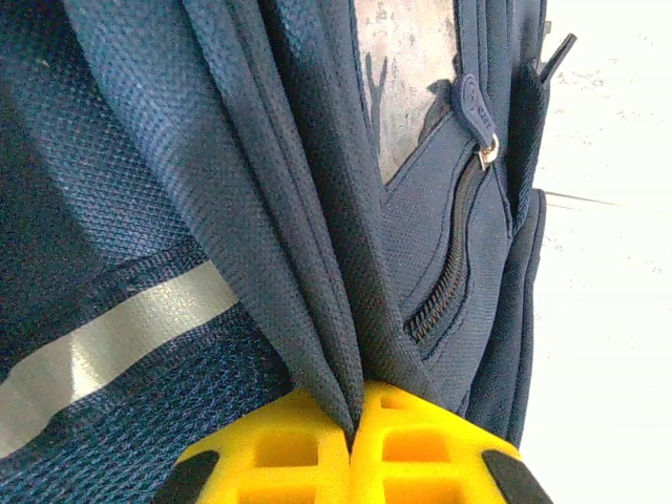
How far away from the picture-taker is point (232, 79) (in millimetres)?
63

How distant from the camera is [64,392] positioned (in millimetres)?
83

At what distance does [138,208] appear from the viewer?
8.5 centimetres

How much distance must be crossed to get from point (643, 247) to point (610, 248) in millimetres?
40

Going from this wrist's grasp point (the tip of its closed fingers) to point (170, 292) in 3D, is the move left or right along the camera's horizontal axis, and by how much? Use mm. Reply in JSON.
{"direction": "left", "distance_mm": 39}

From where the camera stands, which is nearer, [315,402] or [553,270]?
[315,402]

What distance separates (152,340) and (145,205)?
3.0 cm

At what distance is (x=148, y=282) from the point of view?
0.090 m

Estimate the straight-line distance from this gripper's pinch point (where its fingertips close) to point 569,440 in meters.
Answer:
0.588

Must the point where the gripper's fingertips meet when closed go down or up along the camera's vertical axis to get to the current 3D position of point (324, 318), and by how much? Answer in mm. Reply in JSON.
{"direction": "up", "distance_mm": 23}

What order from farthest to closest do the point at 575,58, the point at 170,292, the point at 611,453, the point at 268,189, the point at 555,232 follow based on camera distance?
the point at 555,232 > the point at 611,453 > the point at 575,58 > the point at 170,292 > the point at 268,189

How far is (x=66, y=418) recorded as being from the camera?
0.082m

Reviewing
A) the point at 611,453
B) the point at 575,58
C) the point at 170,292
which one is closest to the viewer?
the point at 170,292

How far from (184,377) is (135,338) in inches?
0.53

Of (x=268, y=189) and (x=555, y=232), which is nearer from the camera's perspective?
(x=268, y=189)

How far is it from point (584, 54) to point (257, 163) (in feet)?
1.490

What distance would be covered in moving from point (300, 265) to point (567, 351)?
2.048 feet

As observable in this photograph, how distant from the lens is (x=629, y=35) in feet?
1.195

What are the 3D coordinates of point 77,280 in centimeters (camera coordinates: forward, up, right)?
(8.6, -0.6, -5.5)

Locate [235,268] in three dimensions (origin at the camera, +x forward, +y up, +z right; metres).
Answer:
(0.069, -0.003, -0.018)

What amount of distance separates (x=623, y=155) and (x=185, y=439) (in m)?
0.611

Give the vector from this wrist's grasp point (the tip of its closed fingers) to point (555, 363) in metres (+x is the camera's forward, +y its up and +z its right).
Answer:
(0.491, -0.124, 0.306)

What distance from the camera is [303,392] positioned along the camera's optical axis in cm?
8.4

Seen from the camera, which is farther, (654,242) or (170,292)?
(654,242)

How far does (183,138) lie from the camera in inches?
2.48

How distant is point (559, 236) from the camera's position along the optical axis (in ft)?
2.102

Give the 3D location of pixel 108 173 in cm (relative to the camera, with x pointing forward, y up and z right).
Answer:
(8.2, 1.6, -4.7)
